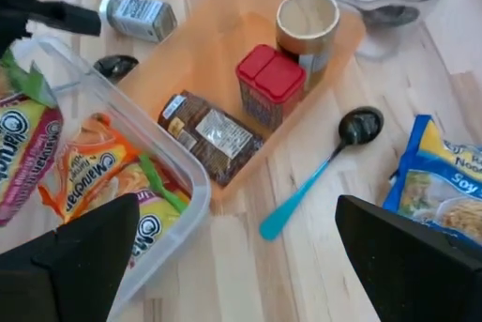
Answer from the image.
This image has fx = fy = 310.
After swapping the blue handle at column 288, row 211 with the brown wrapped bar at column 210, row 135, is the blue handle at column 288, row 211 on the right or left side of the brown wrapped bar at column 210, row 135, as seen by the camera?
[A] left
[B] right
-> [A]
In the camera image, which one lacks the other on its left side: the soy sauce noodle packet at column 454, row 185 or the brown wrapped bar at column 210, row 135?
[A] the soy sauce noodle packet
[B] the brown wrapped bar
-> [B]
